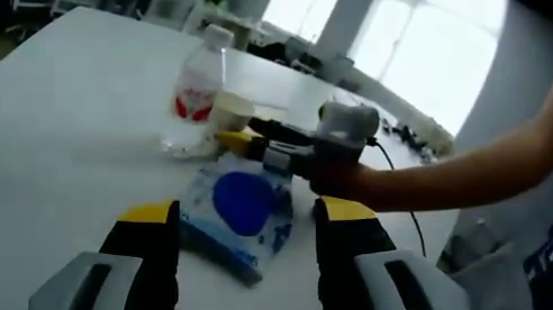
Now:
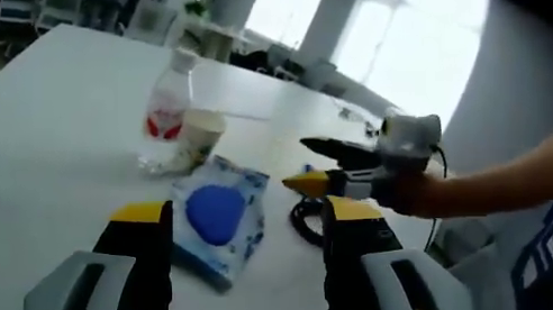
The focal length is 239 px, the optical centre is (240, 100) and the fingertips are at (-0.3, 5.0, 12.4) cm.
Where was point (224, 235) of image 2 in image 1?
[252, 225]
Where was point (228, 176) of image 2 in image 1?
[256, 164]
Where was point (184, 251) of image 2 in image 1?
[212, 240]
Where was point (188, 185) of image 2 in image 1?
[214, 172]
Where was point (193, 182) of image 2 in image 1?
[220, 168]
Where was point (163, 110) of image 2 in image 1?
[194, 90]
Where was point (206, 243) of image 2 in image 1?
[234, 233]
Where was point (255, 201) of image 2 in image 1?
[283, 191]
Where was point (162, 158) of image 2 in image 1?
[187, 142]
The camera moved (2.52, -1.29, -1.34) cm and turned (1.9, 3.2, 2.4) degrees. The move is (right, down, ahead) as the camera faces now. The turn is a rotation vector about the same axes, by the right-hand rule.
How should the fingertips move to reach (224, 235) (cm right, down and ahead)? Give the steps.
Match in image 1: (252, 225)
Lens distortion: too large to triangulate
Depth by eye ≈ 25.1 cm
Right of the camera ≈ -2.0 cm
Down from the camera ≈ 16.0 cm
Offset = (right, down, depth) - fingertips = (-2.0, 16.0, 25.1) - (-0.3, 5.0, 12.4) = (-1.7, 11.0, 12.7) cm
Between the fingers? no
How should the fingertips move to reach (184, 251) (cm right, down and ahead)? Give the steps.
Match in image 1: (212, 240)
Lens distortion: too large to triangulate
Depth by eye ≈ 19.4 cm
Right of the camera ≈ -5.5 cm
Down from the camera ≈ 14.6 cm
Offset = (right, down, depth) - fingertips = (-5.5, 14.6, 19.4) - (-0.3, 5.0, 12.4) = (-5.2, 9.6, 7.0) cm
Between the fingers? no
